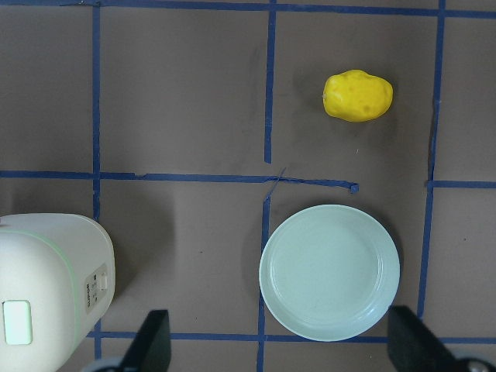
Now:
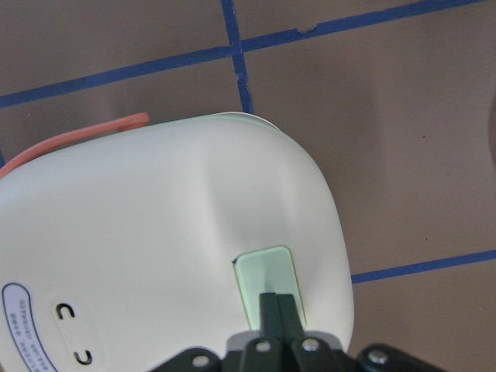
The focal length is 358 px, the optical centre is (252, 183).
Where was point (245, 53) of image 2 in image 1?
[101, 180]
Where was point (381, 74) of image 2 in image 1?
[180, 210]
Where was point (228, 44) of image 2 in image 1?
[92, 172]
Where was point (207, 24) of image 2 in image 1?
[82, 158]
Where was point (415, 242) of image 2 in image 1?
[189, 318]
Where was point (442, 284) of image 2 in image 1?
[204, 351]
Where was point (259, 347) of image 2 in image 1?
on the gripper
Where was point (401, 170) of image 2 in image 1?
[185, 270]
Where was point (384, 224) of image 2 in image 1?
[171, 302]
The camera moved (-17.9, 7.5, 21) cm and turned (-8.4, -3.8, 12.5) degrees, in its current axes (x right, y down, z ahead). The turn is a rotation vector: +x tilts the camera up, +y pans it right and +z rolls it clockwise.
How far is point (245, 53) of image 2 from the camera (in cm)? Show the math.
Same point in image 1: (101, 180)
Lens distortion: small
Without the rotation = (101, 180) rotated by (8.4, 3.8, -12.5) degrees = (125, 158)
Shift in x = 125 - 245 = -120 px
Pixels from centre = 125 - 252 = -127 px
Depth = (focal length * move right - pixels from centre * move ahead) / shift = (358 * (-17.9) - (-127) * 21) / (-120) = (-6408.2 - (-2667)) / (-120) = -3741.2 / (-120) = 31.2 cm
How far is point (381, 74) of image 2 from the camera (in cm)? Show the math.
Same point in image 1: (180, 210)
Lens distortion: small
Without the rotation = (180, 210) rotated by (8.4, 3.8, -12.5) degrees = (206, 170)
Shift in x = 206 - 381 = -175 px
Pixels from centre = 206 - 252 = -46 px
Depth = (focal length * move right - pixels from centre * move ahead) / shift = (358 * (-17.9) - (-46) * 21) / (-175) = (-6408.2 - (-966)) / (-175) = -5442.2 / (-175) = 31.1 cm
